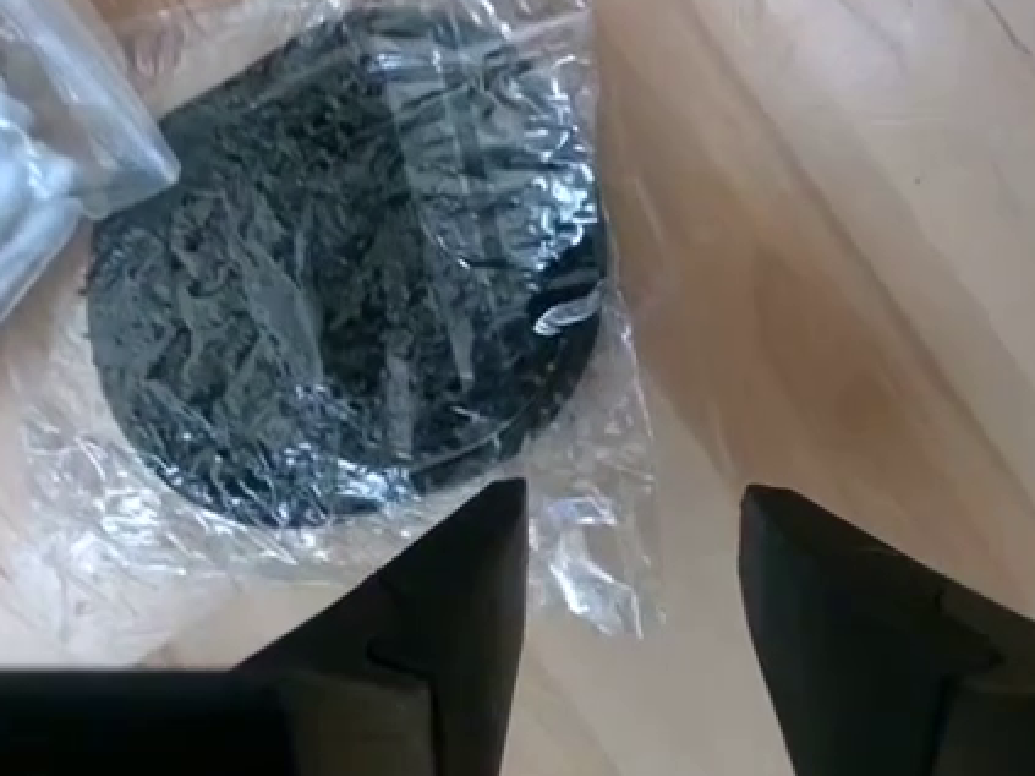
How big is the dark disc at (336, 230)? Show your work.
True size ~ 7.3 cm
Opposite edges: (279, 49), (420, 492)
Size in pixels = sqrt((420 - 279)**2 + (492 - 49)**2) = 465 px
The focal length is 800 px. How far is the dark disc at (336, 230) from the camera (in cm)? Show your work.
Distance from the camera = focal length * true size / size in pixels = 800 * 7.3 / 465 = 12.6 cm
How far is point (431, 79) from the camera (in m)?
0.117
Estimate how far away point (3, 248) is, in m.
0.126
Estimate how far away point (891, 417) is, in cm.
11.5
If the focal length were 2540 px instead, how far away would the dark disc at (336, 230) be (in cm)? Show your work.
Distance from the camera = focal length * true size / size in pixels = 2540 * 7.3 / 465 = 39.9 cm
